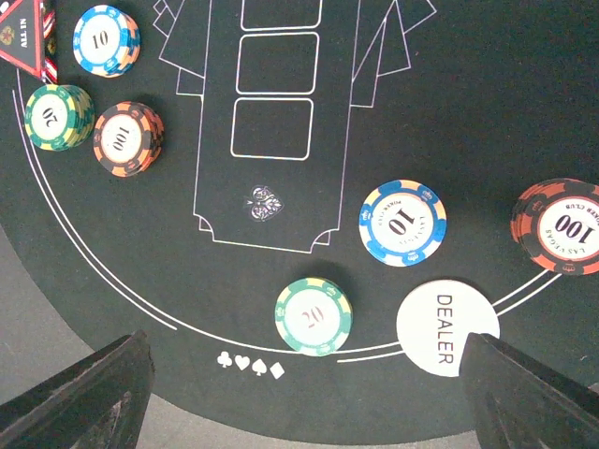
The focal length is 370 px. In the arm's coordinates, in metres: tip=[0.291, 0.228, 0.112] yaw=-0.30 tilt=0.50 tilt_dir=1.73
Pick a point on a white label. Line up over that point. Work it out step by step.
White label: pixel (440, 312)
Going straight down, the gripper lands at: (351, 287)
Gap right in the picture ≈ 0.044 m
Gap up in the picture ≈ -0.010 m
Picture right, in the arm's axes = (cos(yaw), sin(yaw)) = (cos(-0.30), sin(-0.30)) = (0.955, -0.296)
Picture up, in the arm's axes = (-sin(yaw), cos(yaw)) = (0.296, 0.955)
Move = gap right × picture right + gap up × picture up = 0.044 × (0.955, -0.296) + (-0.010) × (0.296, 0.955) = (0.039, -0.023) m
New position = tip + move = (0.291, 0.228) + (0.039, -0.023) = (0.330, 0.205) m
Length of the move = √(0.039² + (-0.023)²) = 0.045 m
Lined up before moving (within 0.02 m)? 0.045 ≥ 0.02, so no
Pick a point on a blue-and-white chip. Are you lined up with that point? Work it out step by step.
Blue-and-white chip: pixel (402, 214)
Going straight down, the gripper lands at: (351, 287)
Gap right in the picture ≈ 0.026 m
Gap up in the picture ≈ 0.037 m
Picture right, in the arm's axes = (cos(yaw), sin(yaw)) = (cos(-0.30), sin(-0.30)) = (0.955, -0.296)
Picture up, in the arm's axes = (-sin(yaw), cos(yaw)) = (0.296, 0.955)
Move = gap right × picture right + gap up × picture up = 0.026 × (0.955, -0.296) + 0.037 × (0.296, 0.955) = (0.036, 0.028) m
New position = tip + move = (0.291, 0.228) + (0.036, 0.028) = (0.327, 0.256) m
Length of the move = √(0.036² + 0.028²) = 0.046 m
Lined up (within 0.02 m)? 0.046 ≥ 0.02, so no
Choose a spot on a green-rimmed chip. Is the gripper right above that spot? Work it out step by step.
Green-rimmed chip: pixel (313, 311)
Going straight down, the gripper lands at: (351, 287)
Gap right in the picture ≈ -0.018 m
Gap up in the picture ≈ -0.011 m
Picture right, in the arm's axes = (cos(yaw), sin(yaw)) = (cos(-0.30), sin(-0.30)) = (0.955, -0.296)
Picture up, in the arm's axes = (-sin(yaw), cos(yaw)) = (0.296, 0.955)
Move = gap right × picture right + gap up × picture up = -0.018 × (0.955, -0.296) + (-0.011) × (0.296, 0.955) = (-0.020, -0.005) m
New position = tip + move = (0.291, 0.228) + (-0.020, -0.005) = (0.271, 0.223) m
Length of the move = √((-0.020)² + (-0.005)²) = 0.021 m
Lined up (within 0.02 m)? 0.021 ≥ 0.02, so no
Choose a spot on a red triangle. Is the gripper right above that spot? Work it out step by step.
Red triangle: pixel (23, 51)
Going straight down, the gripper lands at: (351, 287)
Gap right in the picture ≈ -0.208 m
Gap up in the picture ≈ 0.146 m
Picture right, in the arm's axes = (cos(yaw), sin(yaw)) = (cos(-0.30), sin(-0.30)) = (0.955, -0.296)
Picture up, in the arm's axes = (-sin(yaw), cos(yaw)) = (0.296, 0.955)
Move = gap right × picture right + gap up × picture up = -0.208 × (0.955, -0.296) + 0.146 × (0.296, 0.955) = (-0.155, 0.201) m
New position = tip + move = (0.291, 0.228) + (-0.155, 0.201) = (0.136, 0.429) m
Length of the move = √((-0.155)² + 0.201²) = 0.254 m
Lined up (within 0.02 m)? 0.254 ≥ 0.02, so no
